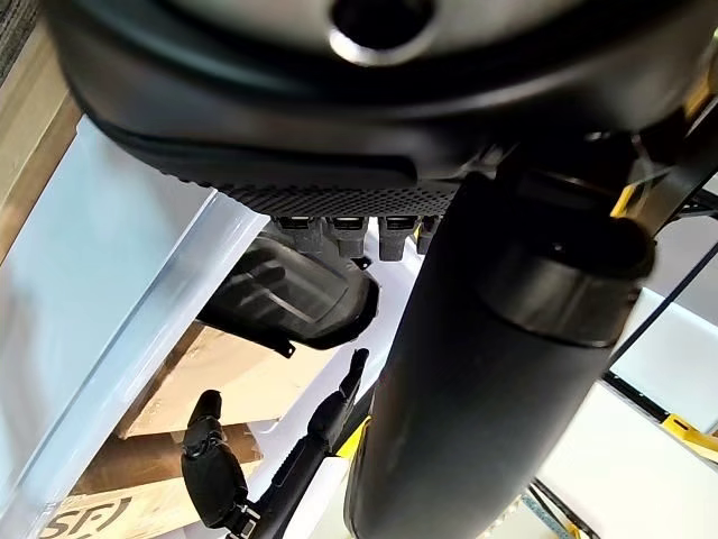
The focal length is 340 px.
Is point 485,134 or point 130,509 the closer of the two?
point 485,134

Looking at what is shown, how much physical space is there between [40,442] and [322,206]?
0.276 metres

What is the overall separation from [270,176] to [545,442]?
7.2cm

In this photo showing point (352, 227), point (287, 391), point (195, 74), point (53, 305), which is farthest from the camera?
point (287, 391)

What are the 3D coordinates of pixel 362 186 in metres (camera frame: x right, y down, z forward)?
(-0.002, -0.019, 0.067)

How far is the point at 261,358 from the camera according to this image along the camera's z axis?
40.5cm

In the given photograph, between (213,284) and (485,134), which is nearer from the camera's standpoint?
(485,134)

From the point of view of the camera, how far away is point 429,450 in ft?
0.220

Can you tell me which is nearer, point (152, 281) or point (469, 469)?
point (469, 469)

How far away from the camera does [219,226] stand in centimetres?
18.4

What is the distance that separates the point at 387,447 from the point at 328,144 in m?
0.061

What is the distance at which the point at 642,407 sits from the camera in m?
0.672

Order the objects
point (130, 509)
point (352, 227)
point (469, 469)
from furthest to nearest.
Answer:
point (130, 509)
point (352, 227)
point (469, 469)

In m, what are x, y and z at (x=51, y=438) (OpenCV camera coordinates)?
(-0.207, 0.099, 0.216)

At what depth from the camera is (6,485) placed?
233 mm

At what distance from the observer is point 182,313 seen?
19.1 centimetres

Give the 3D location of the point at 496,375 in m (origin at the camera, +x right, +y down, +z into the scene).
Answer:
(0.020, 0.015, 0.056)

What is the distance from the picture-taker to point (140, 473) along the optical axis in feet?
1.128

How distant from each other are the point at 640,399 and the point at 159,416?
0.830 m

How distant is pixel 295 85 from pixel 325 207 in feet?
0.140

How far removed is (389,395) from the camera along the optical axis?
0.070 metres

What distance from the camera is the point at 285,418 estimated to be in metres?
0.554

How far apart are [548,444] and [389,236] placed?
0.310 ft
